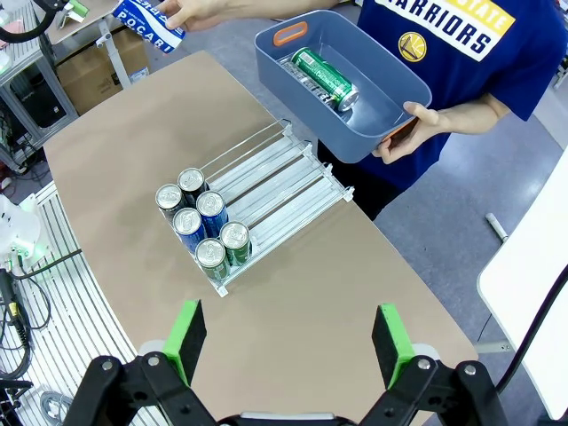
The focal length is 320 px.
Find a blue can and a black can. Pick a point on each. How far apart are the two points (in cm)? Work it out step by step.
Blue can: at (188, 225), depth ≈ 54.6 cm
Black can: at (192, 182), depth ≈ 59.5 cm
Gap across the image ≈ 8.3 cm
Depth gap = 59.5 - 54.6 = 4.9 cm
Distance = sqrt(gap across the image^2 + depth gap^2) = sqrt(8.3^2 + 4.9^2) = 9.6 cm
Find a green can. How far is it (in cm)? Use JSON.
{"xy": [308, 61], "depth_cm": 50.6}
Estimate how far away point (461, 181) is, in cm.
189.7
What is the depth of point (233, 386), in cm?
57.6
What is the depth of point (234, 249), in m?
0.55
